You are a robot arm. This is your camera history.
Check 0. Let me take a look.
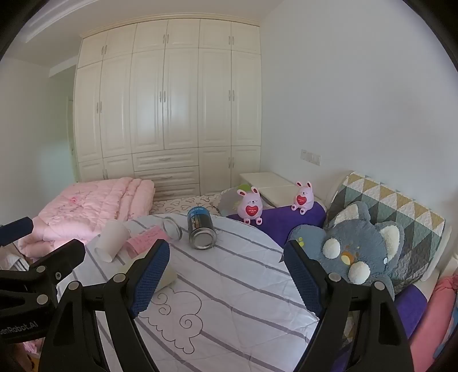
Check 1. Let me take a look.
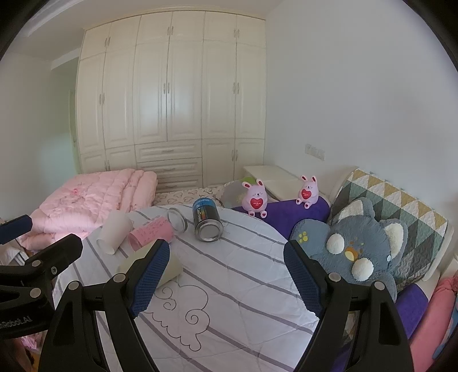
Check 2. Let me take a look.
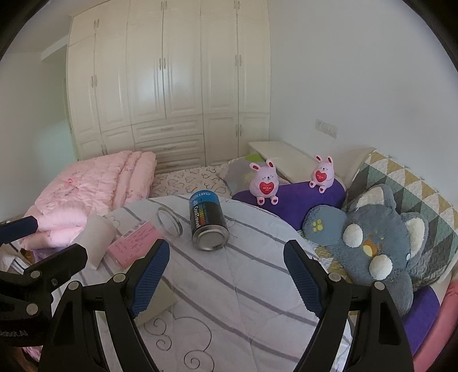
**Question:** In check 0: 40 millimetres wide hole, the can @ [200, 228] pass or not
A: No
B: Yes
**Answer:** A

